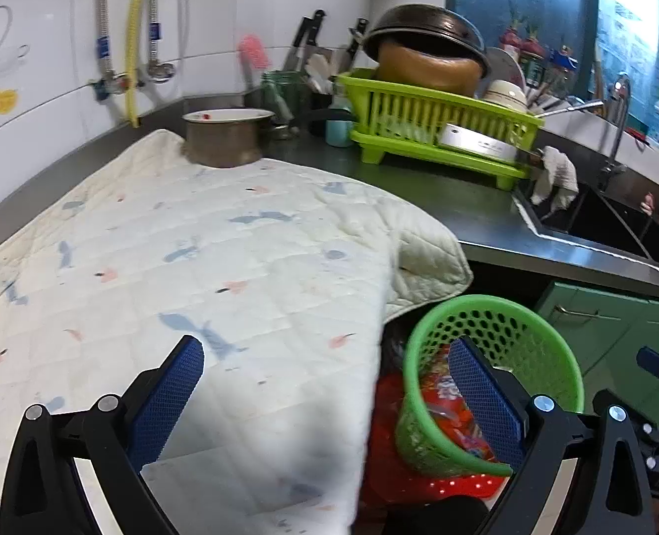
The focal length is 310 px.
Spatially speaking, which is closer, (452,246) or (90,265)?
(90,265)

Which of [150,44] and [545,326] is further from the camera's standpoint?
[150,44]

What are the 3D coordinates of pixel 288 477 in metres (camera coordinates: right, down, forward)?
(-0.029, 0.152, 0.181)

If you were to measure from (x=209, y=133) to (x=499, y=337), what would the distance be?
0.625 meters

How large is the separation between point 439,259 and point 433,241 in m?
0.034

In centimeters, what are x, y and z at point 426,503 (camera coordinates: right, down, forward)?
(17.1, 41.9, 40.0)

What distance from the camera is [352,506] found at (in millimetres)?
174

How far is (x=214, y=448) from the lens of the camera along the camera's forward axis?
0.191 meters

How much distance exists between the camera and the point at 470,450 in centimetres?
34.5

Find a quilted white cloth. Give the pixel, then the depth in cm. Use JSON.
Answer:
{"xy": [175, 254], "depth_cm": 35.2}

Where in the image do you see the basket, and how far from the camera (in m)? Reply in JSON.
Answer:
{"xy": [552, 344], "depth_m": 0.364}

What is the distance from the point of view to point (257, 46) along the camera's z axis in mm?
549

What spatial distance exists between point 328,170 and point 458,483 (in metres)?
0.648

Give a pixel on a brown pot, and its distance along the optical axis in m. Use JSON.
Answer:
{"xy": [224, 140], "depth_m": 0.512}

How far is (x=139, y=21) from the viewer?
0.362m

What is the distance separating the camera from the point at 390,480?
0.427m

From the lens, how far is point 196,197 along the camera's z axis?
1.500 feet

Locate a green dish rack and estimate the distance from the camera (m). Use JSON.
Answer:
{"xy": [433, 131], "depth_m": 0.526}

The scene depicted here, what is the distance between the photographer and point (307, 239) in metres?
0.387

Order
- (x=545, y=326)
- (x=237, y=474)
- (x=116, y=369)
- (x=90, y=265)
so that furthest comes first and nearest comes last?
(x=545, y=326)
(x=90, y=265)
(x=116, y=369)
(x=237, y=474)

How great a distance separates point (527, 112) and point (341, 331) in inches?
23.93
